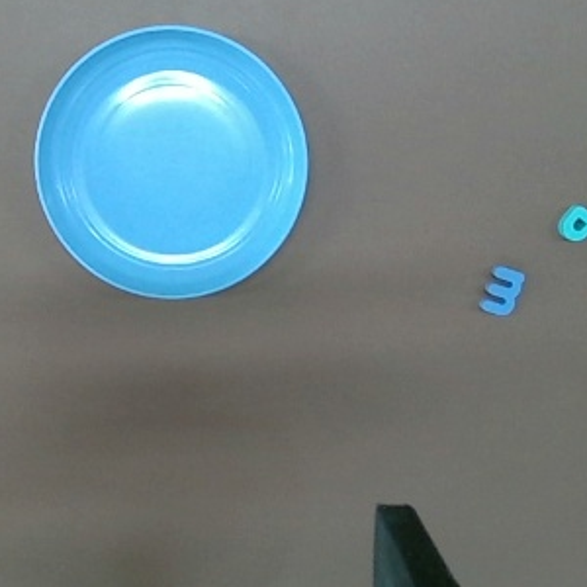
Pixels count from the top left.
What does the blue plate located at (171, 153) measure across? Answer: 19.5 centimeters
